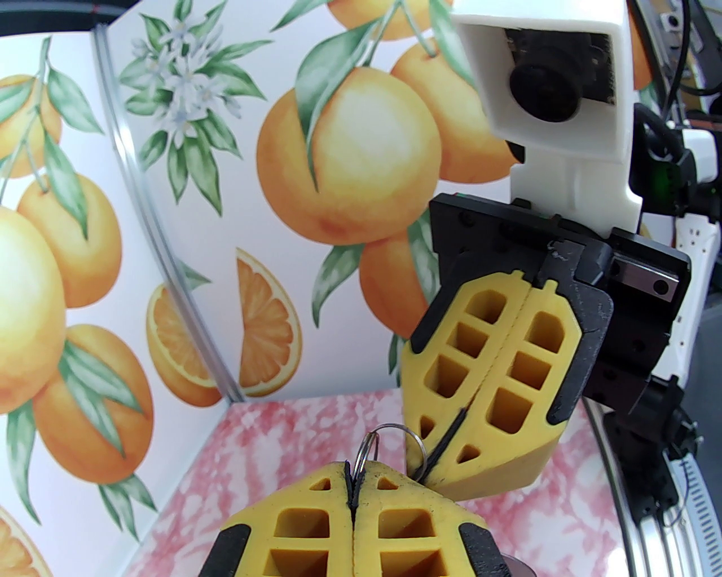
- Between the surface at (452,485) and the surface at (379,136), which is at greater depth?
- It would be the surface at (379,136).
- Between the surface at (454,487) and the surface at (246,219), which is at greater depth?
- It would be the surface at (246,219).
- Between the surface at (527,329) and the surface at (354,288), which is at greater depth?
- It would be the surface at (354,288).
- does the surface at (53,214) exceed 1000 mm in distance from the camera
Answer yes or no.
- No
- how far apart the surface at (452,485) and the surface at (354,288)
Give it in millimeters.
- That's roughly 601 mm.
- What distance separates the surface at (379,136) from the surface at (527,329), in millimeters?
- Around 531 mm.
- how far is the surface at (454,487) from the surface at (246,219) in real life
Give it in millimeters.
- Best guess: 645 mm.
